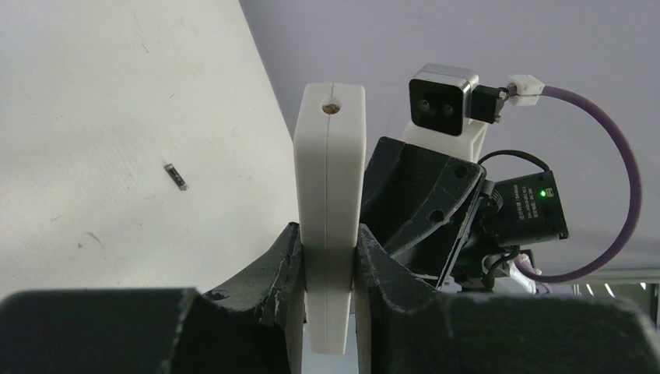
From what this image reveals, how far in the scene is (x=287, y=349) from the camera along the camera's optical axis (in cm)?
8.6

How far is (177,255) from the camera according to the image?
45.6 cm

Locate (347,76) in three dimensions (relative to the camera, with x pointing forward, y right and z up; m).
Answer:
(0.724, 0.026, 0.242)

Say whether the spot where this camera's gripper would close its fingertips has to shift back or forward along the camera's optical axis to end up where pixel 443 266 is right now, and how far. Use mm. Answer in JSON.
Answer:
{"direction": "forward", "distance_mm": 71}

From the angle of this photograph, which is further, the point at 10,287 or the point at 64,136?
the point at 64,136

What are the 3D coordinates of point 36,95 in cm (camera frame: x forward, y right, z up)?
(33.2, -29.7, 9.4)

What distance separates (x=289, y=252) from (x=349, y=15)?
667 millimetres

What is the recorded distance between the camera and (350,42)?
689 mm

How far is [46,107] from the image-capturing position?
338 mm

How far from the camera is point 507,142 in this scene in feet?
2.308

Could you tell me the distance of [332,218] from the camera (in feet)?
0.343

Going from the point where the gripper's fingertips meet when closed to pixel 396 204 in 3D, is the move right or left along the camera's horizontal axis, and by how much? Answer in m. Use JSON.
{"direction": "right", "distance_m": 0.042}

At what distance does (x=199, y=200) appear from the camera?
506 mm

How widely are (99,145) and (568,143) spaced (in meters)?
0.796

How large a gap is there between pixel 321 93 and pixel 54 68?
0.395 metres

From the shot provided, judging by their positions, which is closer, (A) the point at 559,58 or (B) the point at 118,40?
(B) the point at 118,40

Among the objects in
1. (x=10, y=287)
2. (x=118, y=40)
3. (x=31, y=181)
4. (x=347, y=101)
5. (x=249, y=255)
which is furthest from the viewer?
(x=249, y=255)

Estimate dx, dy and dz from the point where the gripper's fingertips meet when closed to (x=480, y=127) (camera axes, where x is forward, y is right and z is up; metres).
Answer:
(0.088, 0.104, 0.062)

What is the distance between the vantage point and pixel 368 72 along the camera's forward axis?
27.91 inches

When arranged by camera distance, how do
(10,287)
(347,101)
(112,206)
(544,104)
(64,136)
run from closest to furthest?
1. (347,101)
2. (10,287)
3. (64,136)
4. (112,206)
5. (544,104)

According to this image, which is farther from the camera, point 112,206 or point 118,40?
point 118,40

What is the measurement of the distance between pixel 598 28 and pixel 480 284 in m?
0.531

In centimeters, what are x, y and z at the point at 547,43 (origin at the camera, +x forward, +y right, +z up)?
(59.8, 38.0, 26.2)

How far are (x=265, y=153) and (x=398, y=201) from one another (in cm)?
50.0

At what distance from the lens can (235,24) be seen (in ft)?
2.132

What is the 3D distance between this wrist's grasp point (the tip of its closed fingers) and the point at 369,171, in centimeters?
9.9

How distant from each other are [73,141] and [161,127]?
118 mm
